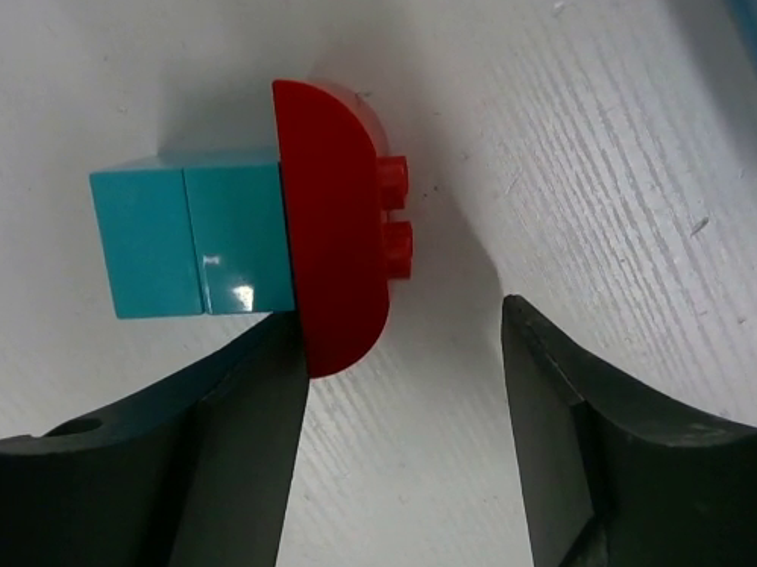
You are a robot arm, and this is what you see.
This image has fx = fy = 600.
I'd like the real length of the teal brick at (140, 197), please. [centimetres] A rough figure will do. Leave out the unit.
3
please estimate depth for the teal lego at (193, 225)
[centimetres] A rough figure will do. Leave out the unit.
12
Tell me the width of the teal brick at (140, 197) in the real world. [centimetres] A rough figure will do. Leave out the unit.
2
